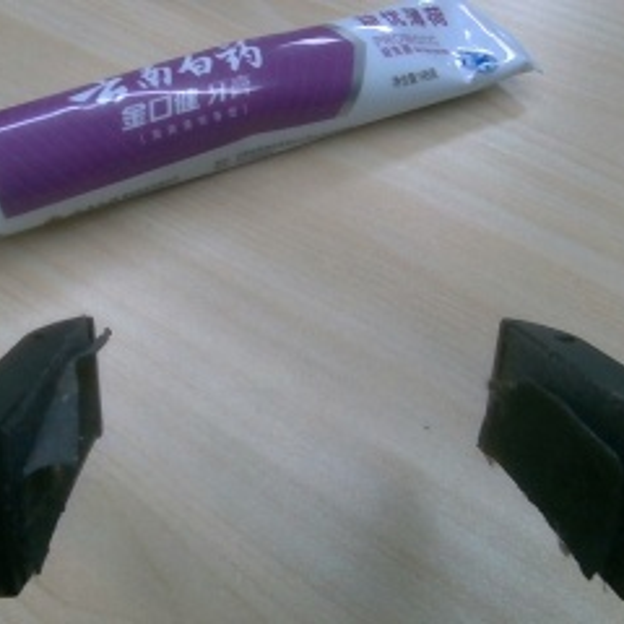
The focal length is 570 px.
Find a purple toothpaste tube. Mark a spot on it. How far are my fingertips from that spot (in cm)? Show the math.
Where the fingertips would meet: at (285, 344), depth ≈ 11.2 cm
Purple toothpaste tube: at (198, 110), depth ≈ 15.0 cm
Forward = object depth - fingertip depth = 15.0 - 11.2 = 3.8 cm
Right of the fingertips ≈ -2.0 cm
Down from the fingertips ≈ -6.0 cm
Straight-line distance = √(forward² + right² + down²) = √(3.8² + (-2.0)² + (-6.0)²) = 7.4 cm
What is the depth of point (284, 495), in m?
0.129
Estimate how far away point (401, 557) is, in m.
0.123
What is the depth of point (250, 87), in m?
0.153
